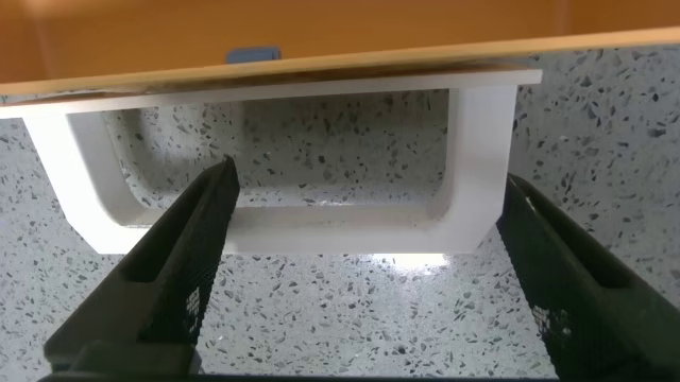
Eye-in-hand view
1. distance from camera to the surface at (86, 165), in inches? Digits only.
5
2. Compare the surface at (649, 231) with the surface at (200, 191): which one is closer to the camera?
surface at (200, 191)
3. How much is the distance from the surface at (649, 231) to the surface at (86, 165), in inches? Digits only.
8
4. For this image, determine the depth of the surface at (111, 247). [inches] Digits only.
5
5. What's the depth of the surface at (272, 232) in this frame, in inches? Digits only.
5
6. Is the camera more than 8 in away from the surface at (66, 28)? Yes or no?
no
7. From where this photo was taken, how far away is the surface at (674, 214), in inches? Digits only.
5
